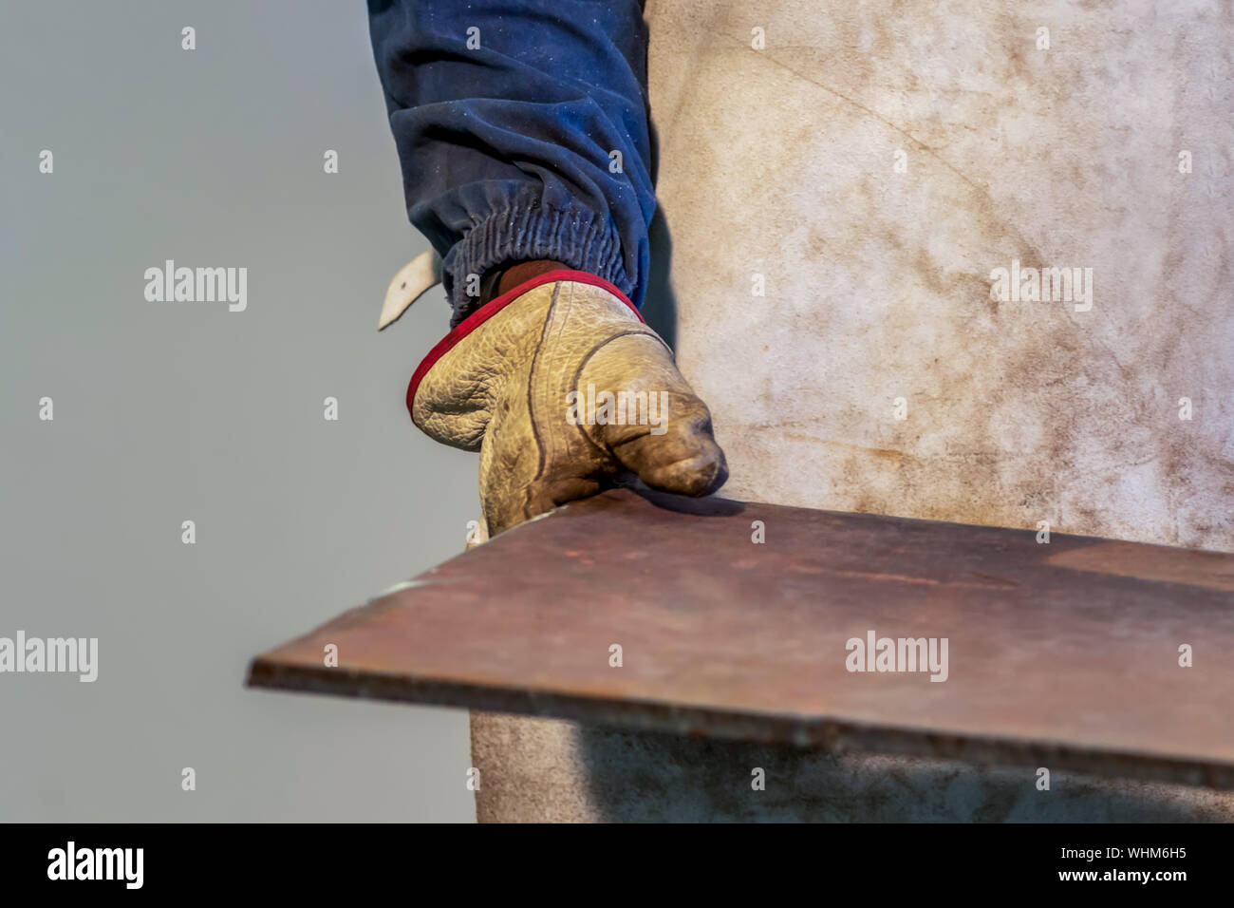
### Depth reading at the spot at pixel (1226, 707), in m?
0.628

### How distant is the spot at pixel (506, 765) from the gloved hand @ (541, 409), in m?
0.230

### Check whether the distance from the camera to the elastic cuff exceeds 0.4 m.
yes

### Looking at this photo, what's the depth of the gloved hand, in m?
0.842

